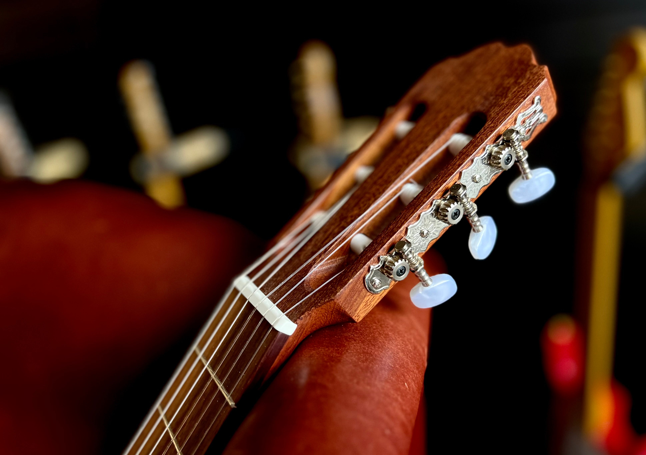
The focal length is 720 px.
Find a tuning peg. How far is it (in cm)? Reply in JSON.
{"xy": [477, 223], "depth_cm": 34.4}
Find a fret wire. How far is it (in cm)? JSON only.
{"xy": [216, 379], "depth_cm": 37.9}
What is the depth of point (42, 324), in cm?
47.2
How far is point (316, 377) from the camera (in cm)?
32.5
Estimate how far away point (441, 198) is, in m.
0.346
